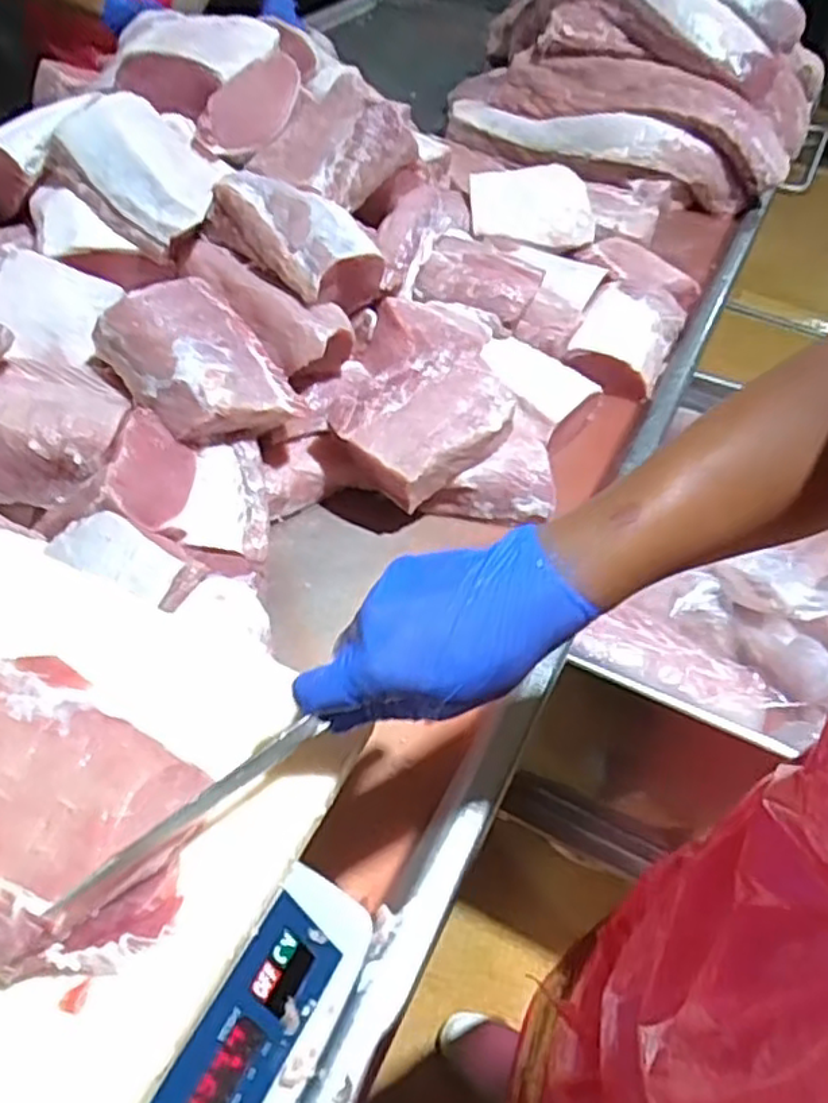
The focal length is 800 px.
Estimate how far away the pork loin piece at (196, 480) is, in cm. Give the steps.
Endpoints: (106, 467), (269, 516)
Real size ≈ 15.8 cm
Size in pixels = √((269 − 106)² + (516 − 467)²) = 170 px
Distance from the camera = focal length × real size / size in pixels = 800 × 15.8 / 170 = 74.4 cm
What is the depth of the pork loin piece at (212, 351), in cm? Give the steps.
Endpoints: (140, 289), (256, 434)
Real size ≈ 17.6 cm
Size in pixels = √((256 − 140)² + (434 − 289)²) = 186 px
Distance from the camera = focal length × real size / size in pixels = 800 × 17.6 / 186 = 75.7 cm
